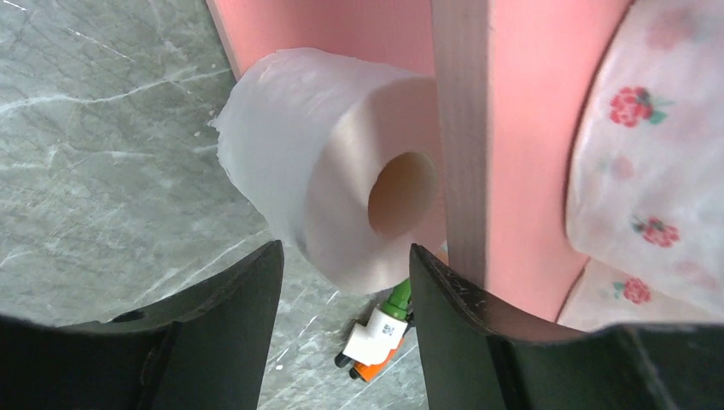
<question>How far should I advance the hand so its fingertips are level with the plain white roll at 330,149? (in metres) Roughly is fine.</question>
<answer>0.02 metres</answer>
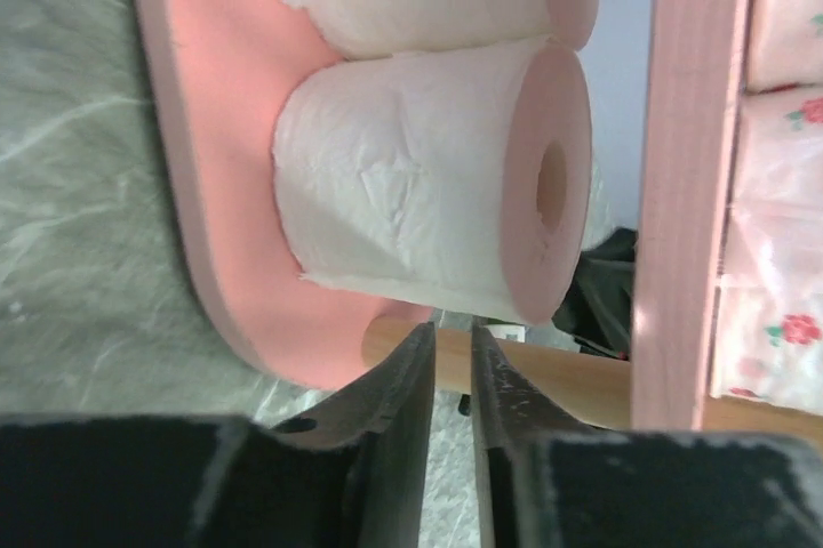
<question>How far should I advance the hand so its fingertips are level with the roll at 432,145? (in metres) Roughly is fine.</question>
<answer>0.06 metres</answer>
